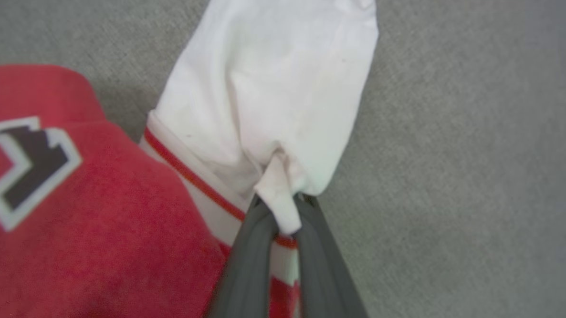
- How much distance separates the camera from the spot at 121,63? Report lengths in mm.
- approximately 94 millimetres
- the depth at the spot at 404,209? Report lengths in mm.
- approximately 120 millimetres
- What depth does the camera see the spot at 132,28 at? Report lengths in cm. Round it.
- approximately 9 centimetres
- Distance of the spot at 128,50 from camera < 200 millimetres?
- yes
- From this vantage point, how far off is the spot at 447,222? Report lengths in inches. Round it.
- approximately 5 inches
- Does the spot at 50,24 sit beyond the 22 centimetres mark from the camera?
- no
